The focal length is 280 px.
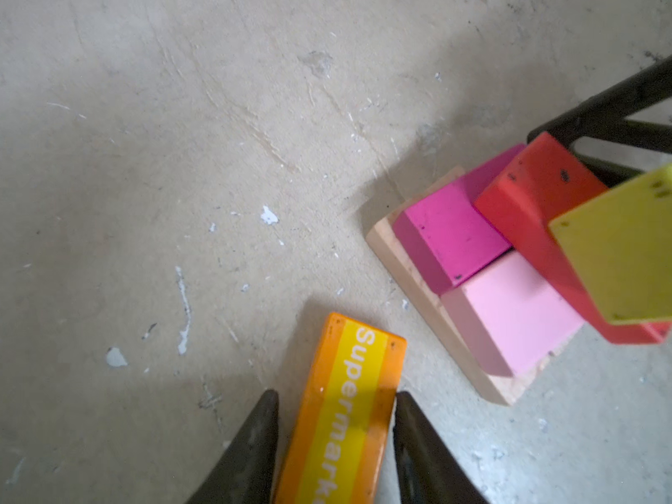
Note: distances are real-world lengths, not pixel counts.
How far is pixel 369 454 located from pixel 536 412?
0.073 metres

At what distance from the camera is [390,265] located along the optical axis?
0.115 metres

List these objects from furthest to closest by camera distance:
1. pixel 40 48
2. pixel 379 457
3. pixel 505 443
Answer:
1. pixel 40 48
2. pixel 505 443
3. pixel 379 457

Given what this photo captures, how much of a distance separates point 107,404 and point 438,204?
5.03 inches

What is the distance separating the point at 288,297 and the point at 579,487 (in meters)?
0.126

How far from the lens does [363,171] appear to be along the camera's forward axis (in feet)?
0.435

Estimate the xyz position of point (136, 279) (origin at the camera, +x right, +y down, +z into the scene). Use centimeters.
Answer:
(-7.5, 1.0, 10.7)

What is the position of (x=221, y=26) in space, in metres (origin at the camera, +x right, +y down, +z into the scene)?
(-0.060, -0.111, 0.148)

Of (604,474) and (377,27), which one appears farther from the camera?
(377,27)

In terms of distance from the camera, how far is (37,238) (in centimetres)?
10.7

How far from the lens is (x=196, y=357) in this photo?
0.102 meters

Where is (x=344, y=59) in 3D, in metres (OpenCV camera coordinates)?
(0.005, -0.097, 0.151)

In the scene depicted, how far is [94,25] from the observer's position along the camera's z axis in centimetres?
13.8

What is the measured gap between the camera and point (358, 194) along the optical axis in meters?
0.129

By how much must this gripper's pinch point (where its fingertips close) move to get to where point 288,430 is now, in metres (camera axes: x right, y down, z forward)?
(-0.016, 0.008, 0.004)

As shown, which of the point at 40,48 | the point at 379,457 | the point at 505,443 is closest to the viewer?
the point at 379,457

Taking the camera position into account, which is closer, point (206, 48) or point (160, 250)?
point (160, 250)

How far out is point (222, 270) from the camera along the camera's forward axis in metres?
0.112

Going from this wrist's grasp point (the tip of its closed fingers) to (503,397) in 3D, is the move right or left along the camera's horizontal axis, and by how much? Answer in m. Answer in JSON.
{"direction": "right", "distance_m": 0.057}

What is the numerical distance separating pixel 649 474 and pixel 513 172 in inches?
4.91

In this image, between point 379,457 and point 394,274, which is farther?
point 394,274

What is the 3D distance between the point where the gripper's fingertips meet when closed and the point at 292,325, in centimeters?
3.2

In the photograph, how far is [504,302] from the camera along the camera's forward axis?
8.8 centimetres

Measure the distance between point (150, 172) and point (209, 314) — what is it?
63mm

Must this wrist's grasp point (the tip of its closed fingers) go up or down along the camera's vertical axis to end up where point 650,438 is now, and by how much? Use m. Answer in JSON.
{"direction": "down", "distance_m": 0.020}

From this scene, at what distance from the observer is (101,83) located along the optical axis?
129 mm

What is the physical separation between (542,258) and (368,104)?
0.103 m
